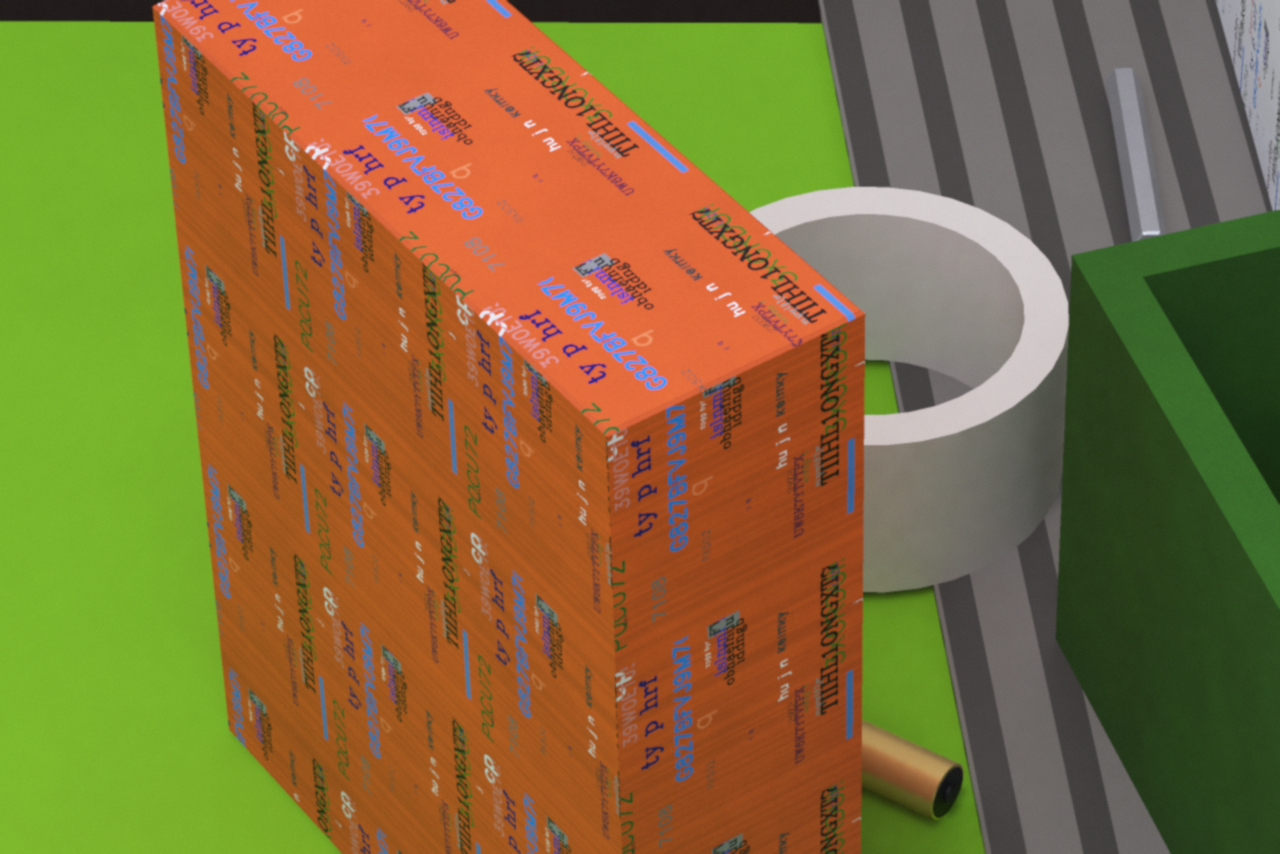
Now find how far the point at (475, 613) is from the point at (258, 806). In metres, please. 0.16 m
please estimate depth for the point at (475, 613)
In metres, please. 1.08 m
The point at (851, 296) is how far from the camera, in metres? 1.31 m
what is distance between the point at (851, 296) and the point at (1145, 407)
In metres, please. 0.18 m
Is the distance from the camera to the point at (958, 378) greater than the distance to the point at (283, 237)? Yes
